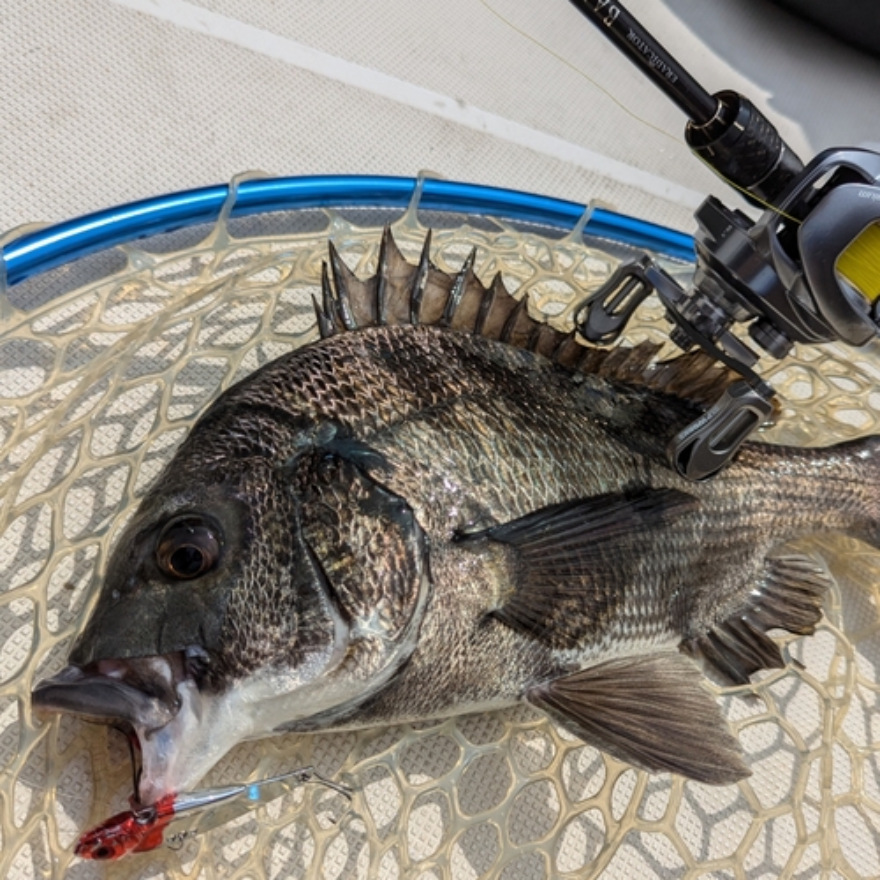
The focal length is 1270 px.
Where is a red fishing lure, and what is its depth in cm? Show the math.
Location: (190, 814)
Edges: (78, 849), (345, 785)
Apparent size = √((345 - 78)² + (849 - 785)²) = 275 px
Physical size ≈ 11.5 cm
Depth = focal length × physical size / apparent size = 1270 × 11.5 / 275 = 53.1 cm
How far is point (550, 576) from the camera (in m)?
0.580
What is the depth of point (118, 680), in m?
0.493
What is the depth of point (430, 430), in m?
0.580
